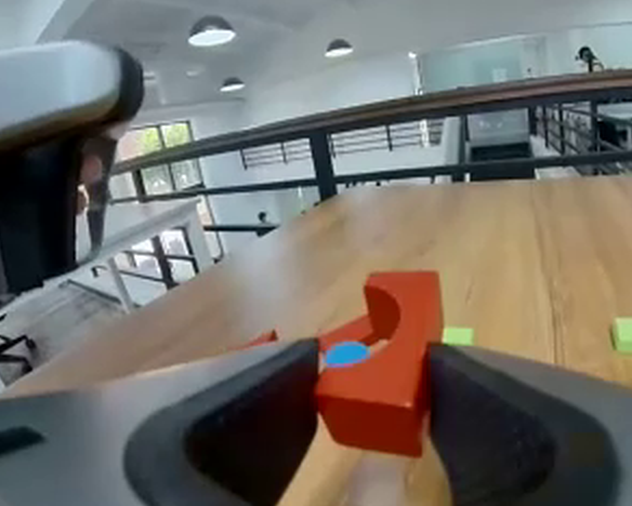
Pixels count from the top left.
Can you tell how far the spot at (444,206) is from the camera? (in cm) 62.8cm
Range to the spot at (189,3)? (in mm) 3937mm
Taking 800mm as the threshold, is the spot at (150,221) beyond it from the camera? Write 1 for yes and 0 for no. 1
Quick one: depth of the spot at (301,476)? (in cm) 20.6cm
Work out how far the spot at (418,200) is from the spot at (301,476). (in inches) 24.1in
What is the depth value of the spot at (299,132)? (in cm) 108.4cm
